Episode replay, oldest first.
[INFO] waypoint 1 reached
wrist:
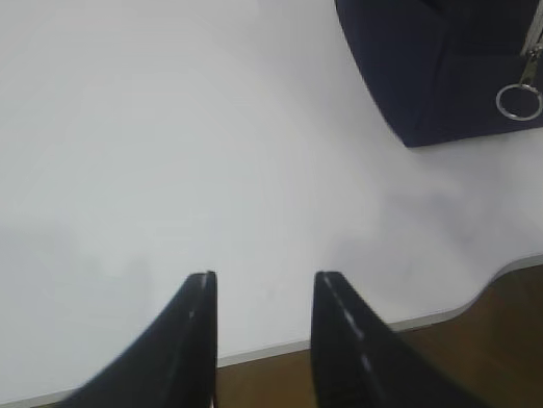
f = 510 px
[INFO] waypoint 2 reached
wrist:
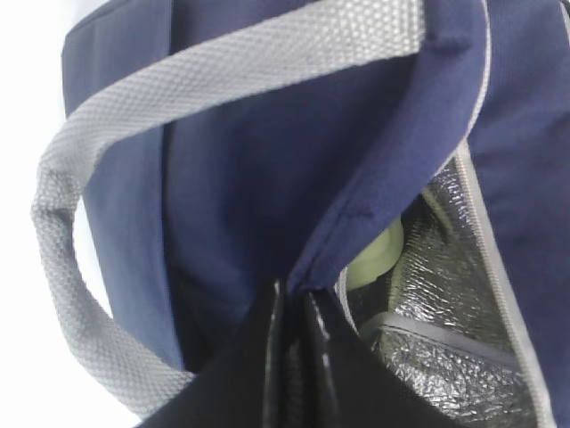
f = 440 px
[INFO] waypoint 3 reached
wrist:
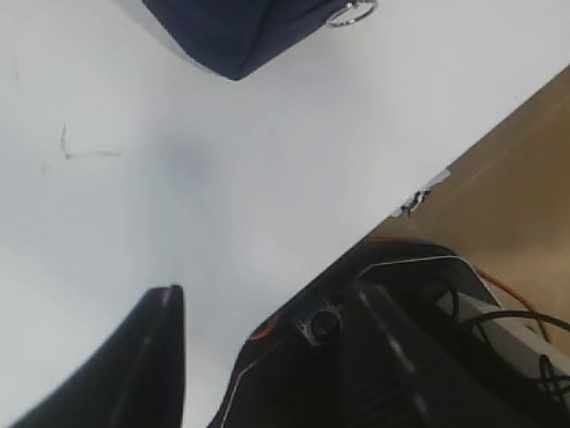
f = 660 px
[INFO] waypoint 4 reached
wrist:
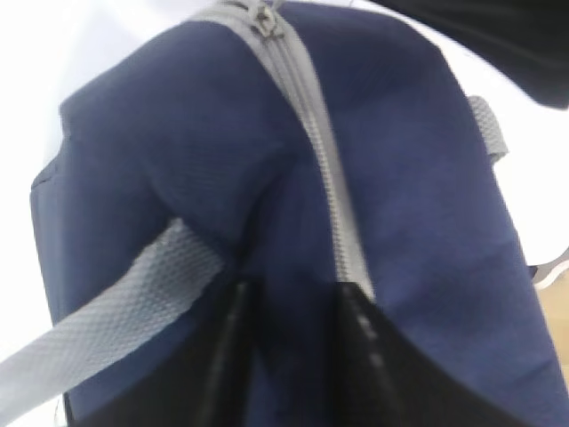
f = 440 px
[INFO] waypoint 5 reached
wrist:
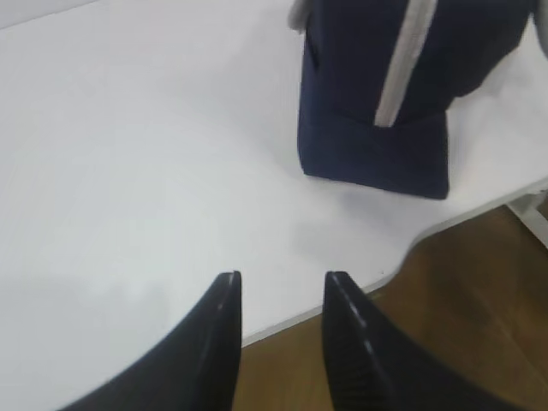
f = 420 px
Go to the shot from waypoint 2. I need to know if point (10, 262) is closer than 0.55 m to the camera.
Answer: Yep.
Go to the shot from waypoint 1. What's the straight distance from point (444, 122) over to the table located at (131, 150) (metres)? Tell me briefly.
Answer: Best guess: 0.26 m.
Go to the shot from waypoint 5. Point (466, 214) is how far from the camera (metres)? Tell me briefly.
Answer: Estimated at 0.38 m.
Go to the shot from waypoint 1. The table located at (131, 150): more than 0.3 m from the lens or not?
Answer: Yep.
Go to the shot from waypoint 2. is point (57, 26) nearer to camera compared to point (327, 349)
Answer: Nope.
